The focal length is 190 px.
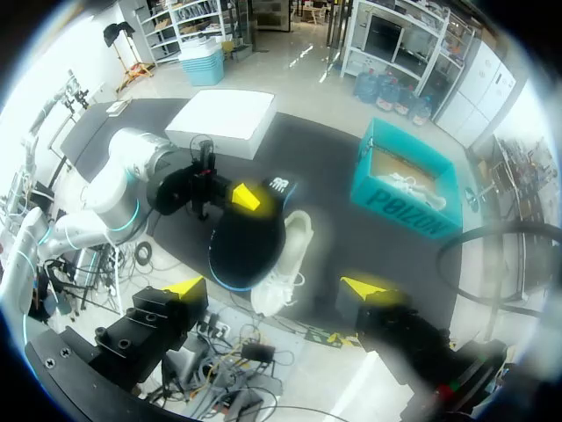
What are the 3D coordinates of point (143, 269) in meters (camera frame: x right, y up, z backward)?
(-1.110, -0.473, -1.222)

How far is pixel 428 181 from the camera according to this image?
1.940 ft

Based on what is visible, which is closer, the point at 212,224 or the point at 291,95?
the point at 212,224

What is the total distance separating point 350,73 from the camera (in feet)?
6.591

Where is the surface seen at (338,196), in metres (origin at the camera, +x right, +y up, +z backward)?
(0.205, 0.054, -0.579)

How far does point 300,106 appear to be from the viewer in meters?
1.855

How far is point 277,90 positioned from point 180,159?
2.255m

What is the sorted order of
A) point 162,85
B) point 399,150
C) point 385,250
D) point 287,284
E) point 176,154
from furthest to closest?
point 162,85, point 399,150, point 385,250, point 287,284, point 176,154

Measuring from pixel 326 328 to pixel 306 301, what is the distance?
0.105 m

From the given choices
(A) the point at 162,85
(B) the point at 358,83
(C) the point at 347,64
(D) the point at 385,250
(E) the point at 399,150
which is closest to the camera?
(D) the point at 385,250

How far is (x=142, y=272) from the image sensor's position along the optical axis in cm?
121.0

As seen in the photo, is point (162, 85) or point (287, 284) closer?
point (287, 284)

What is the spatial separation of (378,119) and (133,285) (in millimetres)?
1961

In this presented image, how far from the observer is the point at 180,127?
588mm

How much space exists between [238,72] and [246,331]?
3.186m

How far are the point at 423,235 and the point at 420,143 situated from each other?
339 millimetres

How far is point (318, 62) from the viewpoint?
2.350m

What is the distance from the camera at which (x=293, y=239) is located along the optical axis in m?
0.470

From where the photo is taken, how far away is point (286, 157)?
2.090ft

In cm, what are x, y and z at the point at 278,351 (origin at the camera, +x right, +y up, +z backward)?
(2.1, -86.4, -93.0)

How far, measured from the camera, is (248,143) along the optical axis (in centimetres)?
56.3

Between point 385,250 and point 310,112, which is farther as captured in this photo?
point 310,112

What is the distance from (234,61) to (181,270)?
3.319m
